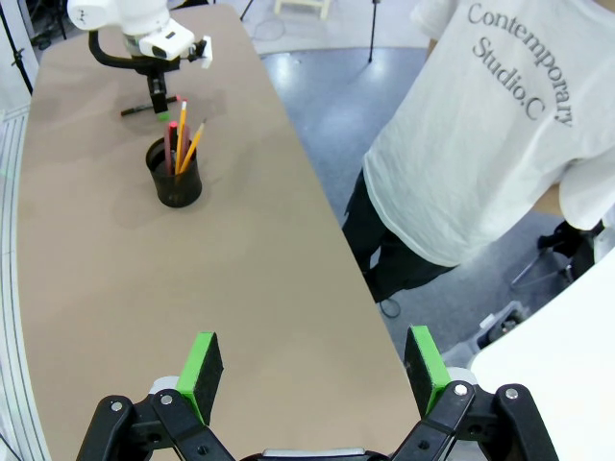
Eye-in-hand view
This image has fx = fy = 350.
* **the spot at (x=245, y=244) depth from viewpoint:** 572mm
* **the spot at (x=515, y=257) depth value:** 1808mm
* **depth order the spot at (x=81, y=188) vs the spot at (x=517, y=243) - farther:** the spot at (x=517, y=243)
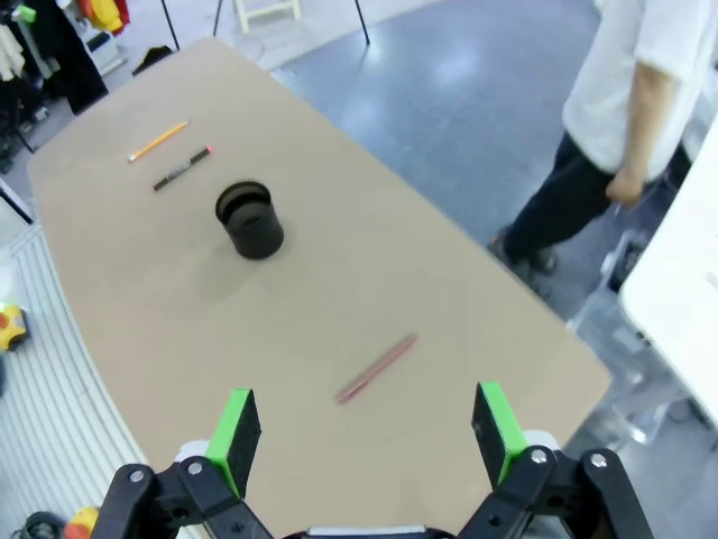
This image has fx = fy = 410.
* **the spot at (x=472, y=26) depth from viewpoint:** 2424mm
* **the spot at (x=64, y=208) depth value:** 684mm
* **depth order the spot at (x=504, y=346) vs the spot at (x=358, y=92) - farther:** the spot at (x=358, y=92)
